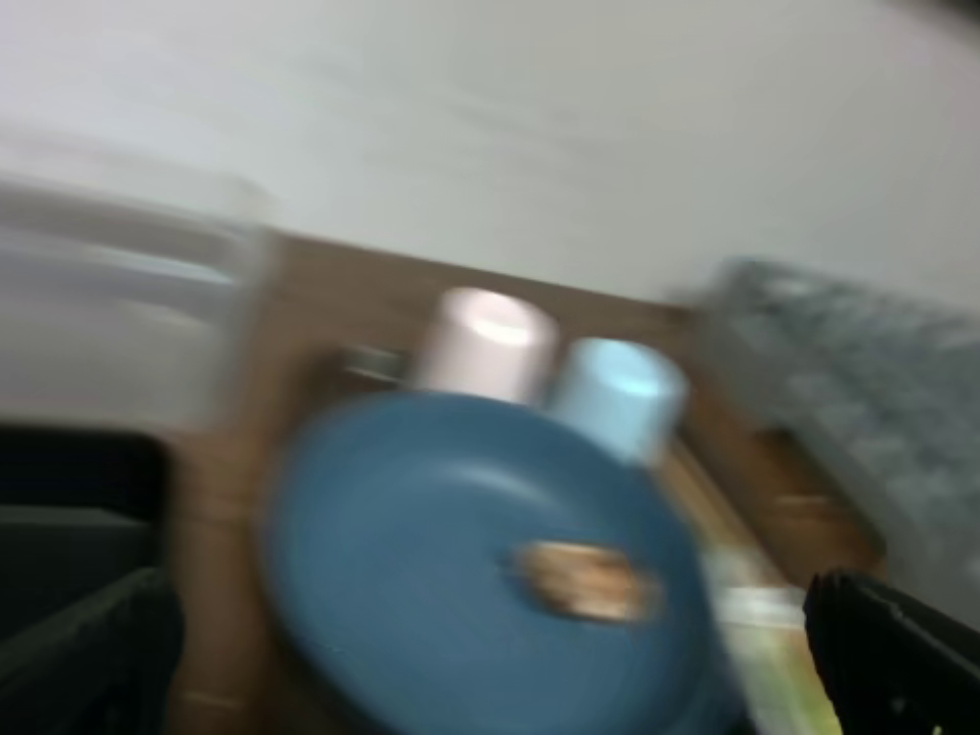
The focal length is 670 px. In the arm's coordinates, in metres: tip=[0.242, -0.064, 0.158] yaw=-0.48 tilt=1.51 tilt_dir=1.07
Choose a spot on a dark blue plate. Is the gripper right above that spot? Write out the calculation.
Dark blue plate: pixel (433, 480)
Spot straight below the gripper: below the picture
Gap right in the picture: about 0.020 m
Gap up in the picture: about 0.206 m
Picture right, in the arm's axes = (cos(yaw), sin(yaw)) = (cos(-0.48), sin(-0.48)) = (0.887, -0.462)
Picture up, in the arm's axes = (-sin(yaw), cos(yaw)) = (0.462, 0.887)
Move = gap right * picture right + gap up * picture up = 0.020 * (0.887, -0.462) + 0.206 * (0.462, 0.887) = (0.113, 0.173) m
New position = tip + move = (0.242, -0.064) + (0.113, 0.173) = (0.355, 0.109) m
Distance to move = sqrt(0.113^2 + 0.173^2) = 0.207 m
Lined up (within 0.02 m)? 0.207 >= 0.02, so no
